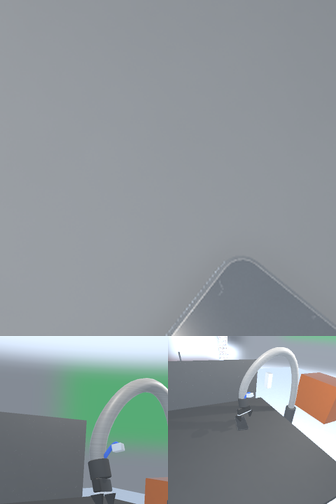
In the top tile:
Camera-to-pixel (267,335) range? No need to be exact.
200 millimeters
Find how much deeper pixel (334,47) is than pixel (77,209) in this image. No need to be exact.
35 millimeters
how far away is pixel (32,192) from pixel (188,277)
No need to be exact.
75 millimeters
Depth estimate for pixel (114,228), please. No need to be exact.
218 millimeters
